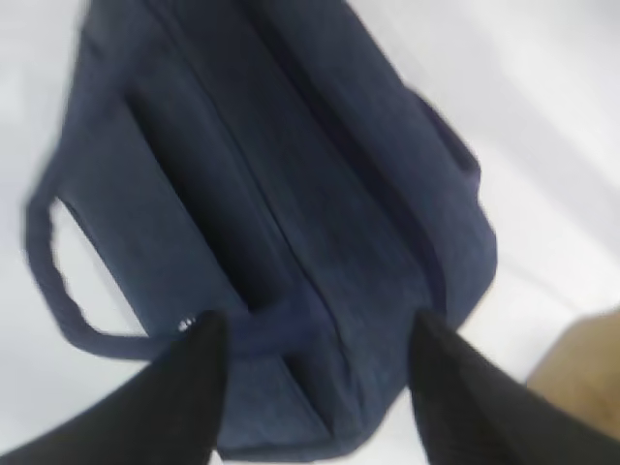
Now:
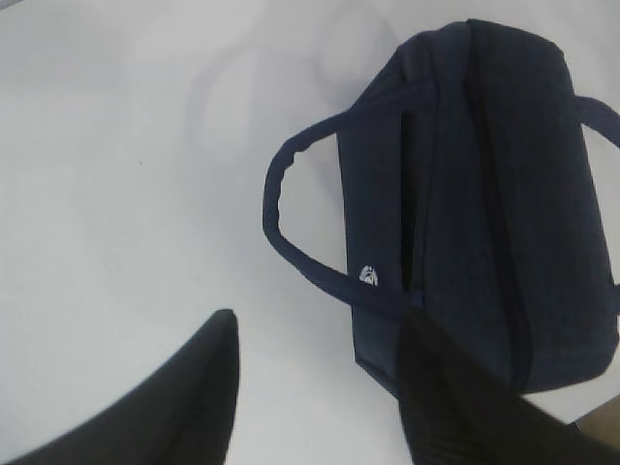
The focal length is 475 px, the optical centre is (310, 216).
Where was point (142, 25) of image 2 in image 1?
out of view
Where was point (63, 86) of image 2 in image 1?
out of view
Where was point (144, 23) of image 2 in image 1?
out of view
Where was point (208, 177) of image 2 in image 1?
out of view
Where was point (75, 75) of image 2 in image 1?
out of view
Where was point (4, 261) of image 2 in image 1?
out of view
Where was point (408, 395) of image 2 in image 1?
on the gripper
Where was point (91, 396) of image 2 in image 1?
out of view
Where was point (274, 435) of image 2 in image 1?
out of view
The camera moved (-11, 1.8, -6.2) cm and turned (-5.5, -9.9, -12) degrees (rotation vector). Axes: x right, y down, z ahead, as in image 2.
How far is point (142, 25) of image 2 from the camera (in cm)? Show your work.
In image 1: out of view, so can't triangulate
Estimated depth ~ 47.7 cm
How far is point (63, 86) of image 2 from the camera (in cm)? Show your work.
In image 1: out of view, so can't triangulate
Estimated depth ~ 46.8 cm
